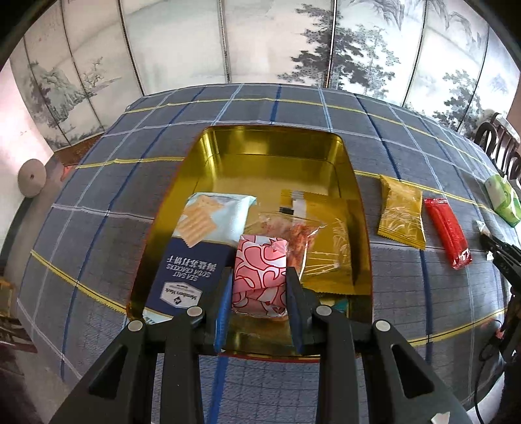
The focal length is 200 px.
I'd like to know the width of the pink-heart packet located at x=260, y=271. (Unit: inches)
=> roughly 1.1 inches
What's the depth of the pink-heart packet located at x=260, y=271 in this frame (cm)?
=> The depth is 11.0 centimetres.
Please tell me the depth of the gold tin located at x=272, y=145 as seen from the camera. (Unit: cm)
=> Approximately 24.9 centimetres.
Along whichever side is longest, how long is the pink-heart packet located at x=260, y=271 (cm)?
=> Maybe 4.8 centimetres.
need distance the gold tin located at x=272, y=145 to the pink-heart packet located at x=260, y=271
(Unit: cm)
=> Around 19.0 centimetres, point to point.
